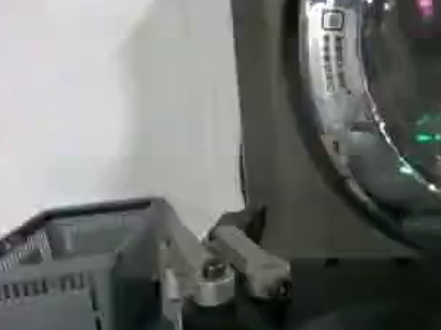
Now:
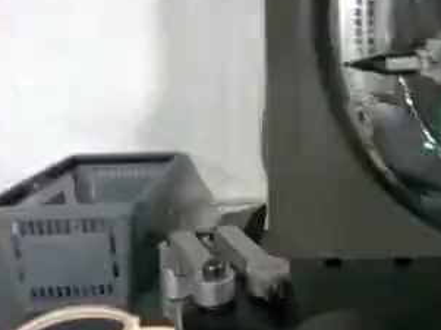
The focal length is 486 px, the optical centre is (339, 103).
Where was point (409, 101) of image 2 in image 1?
[382, 128]
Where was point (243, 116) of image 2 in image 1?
[219, 155]
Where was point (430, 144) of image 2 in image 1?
[405, 168]
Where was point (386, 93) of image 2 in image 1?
[358, 121]
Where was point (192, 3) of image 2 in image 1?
[160, 47]
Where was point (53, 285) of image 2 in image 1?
out of view
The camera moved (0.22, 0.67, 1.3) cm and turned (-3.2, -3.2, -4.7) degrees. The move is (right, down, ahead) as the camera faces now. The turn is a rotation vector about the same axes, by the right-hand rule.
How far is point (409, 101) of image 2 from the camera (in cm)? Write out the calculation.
Match in image 1: (382, 128)
Lens distortion: small
With the camera's turn undone = (382, 128) rotated by (3.2, 3.2, 4.7) degrees = (408, 106)
Parallax in y = 106 − 101 = 5 px, too small to triangulate
Depth ≈ 51.2 cm
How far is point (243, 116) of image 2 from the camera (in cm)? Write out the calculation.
Match in image 1: (219, 155)
Lens distortion: small
With the camera's turn undone = (219, 155) rotated by (3.2, 3.2, 4.7) degrees = (245, 119)
Parallax in y = 119 − 116 = 3 px, too small to triangulate
Depth ≈ 113.9 cm
